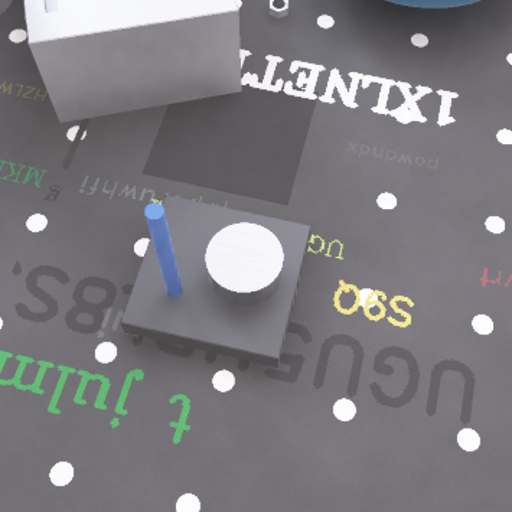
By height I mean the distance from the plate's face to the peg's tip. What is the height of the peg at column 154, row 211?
6.5 cm
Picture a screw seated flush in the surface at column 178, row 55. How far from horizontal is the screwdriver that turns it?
0°
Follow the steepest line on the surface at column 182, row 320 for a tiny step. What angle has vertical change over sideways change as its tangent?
0°
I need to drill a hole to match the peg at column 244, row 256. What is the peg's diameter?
3.1 cm
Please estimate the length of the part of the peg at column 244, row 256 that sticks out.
1.4 cm
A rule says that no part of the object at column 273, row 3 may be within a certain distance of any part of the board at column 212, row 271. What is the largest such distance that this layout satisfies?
12.3 cm
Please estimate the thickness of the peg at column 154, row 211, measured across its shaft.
0.6 cm
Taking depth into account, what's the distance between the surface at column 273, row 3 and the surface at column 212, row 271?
16.9 cm
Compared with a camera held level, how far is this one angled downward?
63°
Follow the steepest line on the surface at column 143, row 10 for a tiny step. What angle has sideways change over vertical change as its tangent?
90°
